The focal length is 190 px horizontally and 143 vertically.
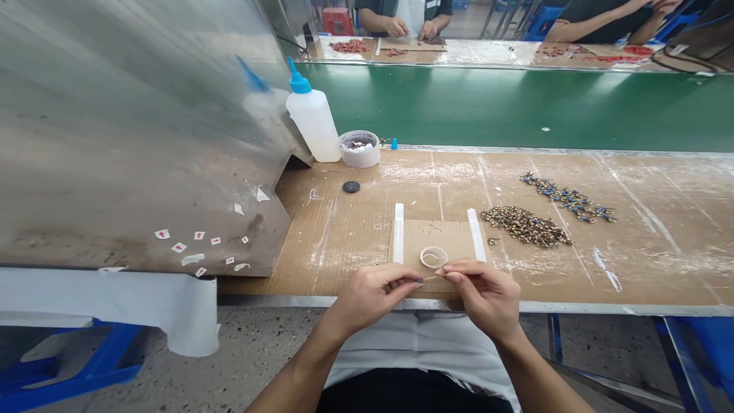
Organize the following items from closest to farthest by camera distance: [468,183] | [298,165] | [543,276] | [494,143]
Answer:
1. [543,276]
2. [468,183]
3. [298,165]
4. [494,143]

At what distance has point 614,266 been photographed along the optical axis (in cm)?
25.3

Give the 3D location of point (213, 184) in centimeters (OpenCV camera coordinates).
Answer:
(-14.8, -2.9, 20.4)

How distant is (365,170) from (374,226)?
17.1 cm

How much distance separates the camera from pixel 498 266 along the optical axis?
0.888ft

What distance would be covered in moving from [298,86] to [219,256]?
1.001ft

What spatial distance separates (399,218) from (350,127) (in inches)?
48.73

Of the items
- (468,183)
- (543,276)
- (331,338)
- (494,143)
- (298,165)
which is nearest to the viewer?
(331,338)

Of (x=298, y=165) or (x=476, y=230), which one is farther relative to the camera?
(x=298, y=165)

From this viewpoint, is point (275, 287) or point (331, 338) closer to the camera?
point (331, 338)

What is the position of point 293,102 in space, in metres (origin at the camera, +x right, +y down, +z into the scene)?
(-0.109, -0.208, 0.305)

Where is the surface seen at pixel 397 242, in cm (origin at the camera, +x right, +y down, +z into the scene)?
(5.2, 7.9, 30.8)

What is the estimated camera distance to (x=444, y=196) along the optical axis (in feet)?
1.16

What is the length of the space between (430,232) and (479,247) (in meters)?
0.08

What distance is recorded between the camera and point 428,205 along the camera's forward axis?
1.127 ft

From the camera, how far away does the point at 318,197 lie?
377 mm

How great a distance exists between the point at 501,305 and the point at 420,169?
327 mm

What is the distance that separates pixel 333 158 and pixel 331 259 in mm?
271

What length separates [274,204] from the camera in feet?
0.97

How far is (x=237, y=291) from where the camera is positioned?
29.5 centimetres

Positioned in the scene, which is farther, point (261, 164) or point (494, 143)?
point (494, 143)

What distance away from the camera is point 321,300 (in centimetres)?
27.3

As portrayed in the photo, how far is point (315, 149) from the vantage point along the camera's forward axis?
388 millimetres
